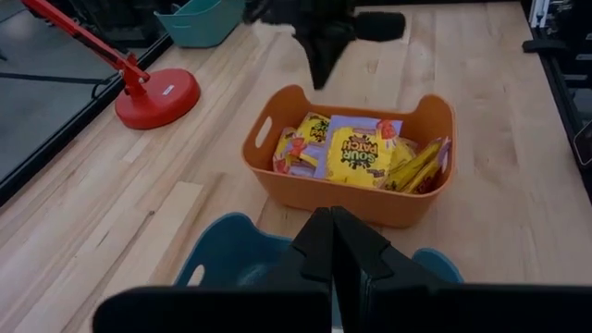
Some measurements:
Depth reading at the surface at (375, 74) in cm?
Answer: 50.1
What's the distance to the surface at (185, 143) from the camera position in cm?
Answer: 45.9
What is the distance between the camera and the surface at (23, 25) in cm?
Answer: 358.6
